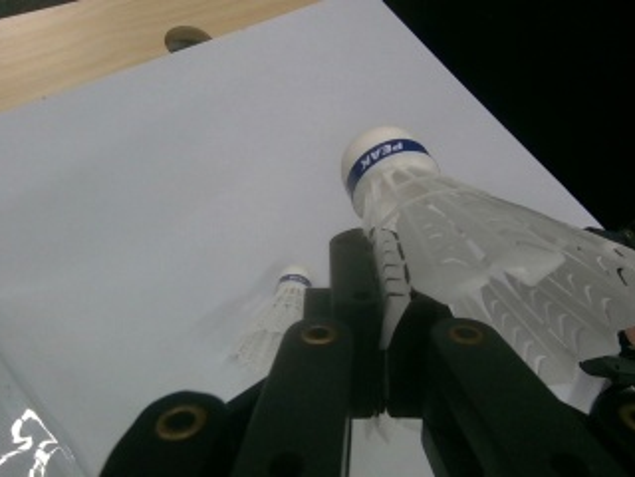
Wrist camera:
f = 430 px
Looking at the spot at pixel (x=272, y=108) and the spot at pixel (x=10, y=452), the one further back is the spot at pixel (x=272, y=108).
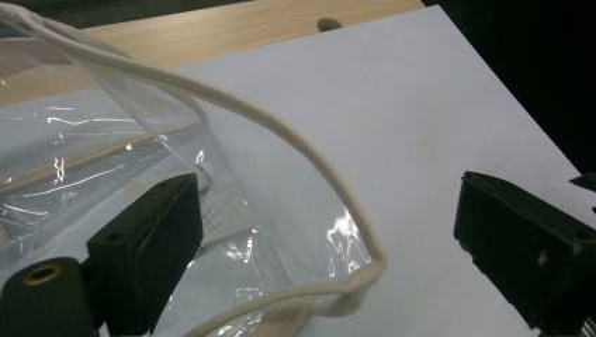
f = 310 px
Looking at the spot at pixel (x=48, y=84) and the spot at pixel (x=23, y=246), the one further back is the spot at pixel (x=48, y=84).
